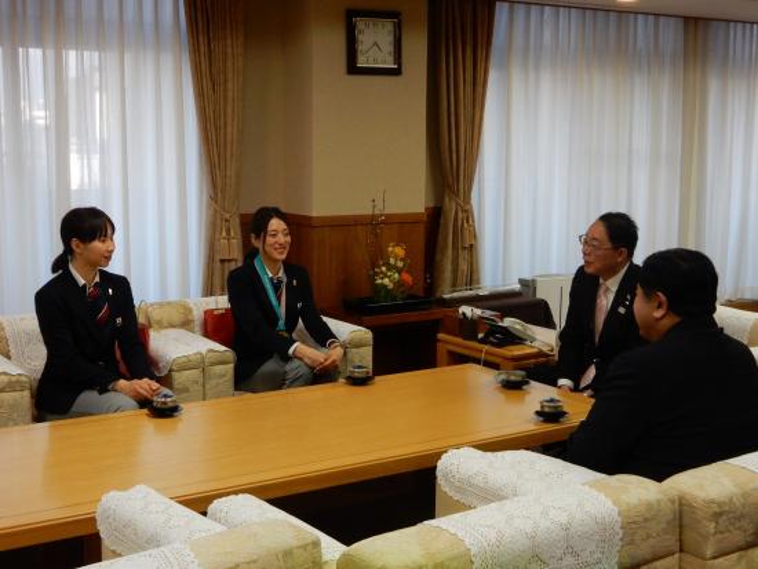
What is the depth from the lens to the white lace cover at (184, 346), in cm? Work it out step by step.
Edge pixels: (156, 372), (230, 350)
Real size across the line of sight ≈ 35.6 cm
Apparent size = √((230 − 156)² + (372 − 350)²) = 77 px
Focal length ≈ 1000 px
Distance = focal length × real size ÷ apparent size = 1000 × 35.6 ÷ 77 = 462.3 cm
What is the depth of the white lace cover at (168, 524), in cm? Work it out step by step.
Edge pixels: (103, 549), (219, 523)
Real size across the line of sight ≈ 23.1 cm
Apparent size = √((219 − 103)² + (549 − 523)²) = 119 px
Distance = focal length × real size ÷ apparent size = 1000 × 23.1 ÷ 119 = 194.1 cm
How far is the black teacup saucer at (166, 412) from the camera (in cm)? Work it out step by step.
Edge pixels: (147, 410), (181, 410)
Real size across the line of sight ≈ 11.8 cm
Apparent size = 181 − 147 = 34 px
Distance = focal length × real size ÷ apparent size = 1000 × 11.8 ÷ 34 = 347.1 cm
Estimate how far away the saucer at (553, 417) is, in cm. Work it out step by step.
Edge pixels: (534, 414), (567, 414)
Real size across the line of sight ≈ 11.5 cm
Apparent size = 567 − 534 = 33 px
Distance = focal length × real size ÷ apparent size = 1000 × 11.5 ÷ 33 = 348.5 cm
